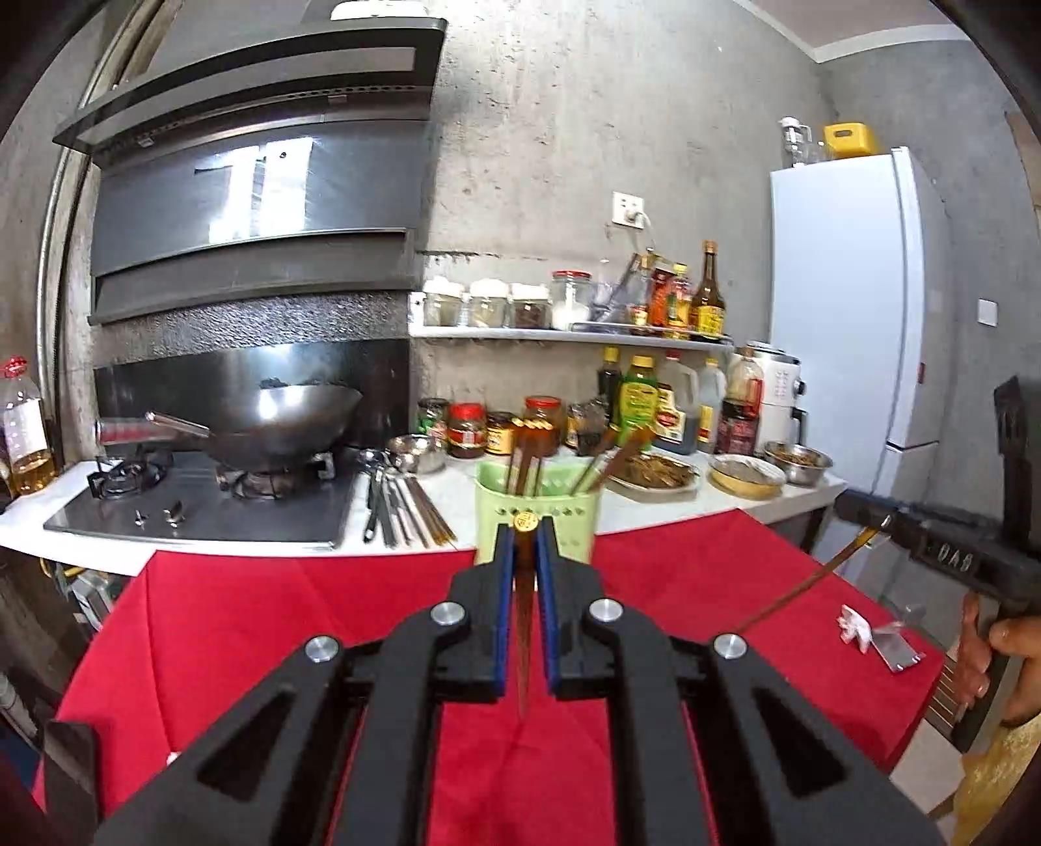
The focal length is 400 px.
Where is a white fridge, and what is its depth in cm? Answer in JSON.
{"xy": [854, 327], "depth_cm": 77.2}
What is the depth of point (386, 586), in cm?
44.2
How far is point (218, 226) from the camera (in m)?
0.59
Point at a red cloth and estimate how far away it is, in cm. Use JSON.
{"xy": [200, 627], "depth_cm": 30.4}
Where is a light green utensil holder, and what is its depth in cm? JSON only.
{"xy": [576, 512], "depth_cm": 43.6}
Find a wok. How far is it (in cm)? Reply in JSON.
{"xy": [265, 430], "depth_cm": 49.6}
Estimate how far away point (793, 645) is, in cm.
33.5
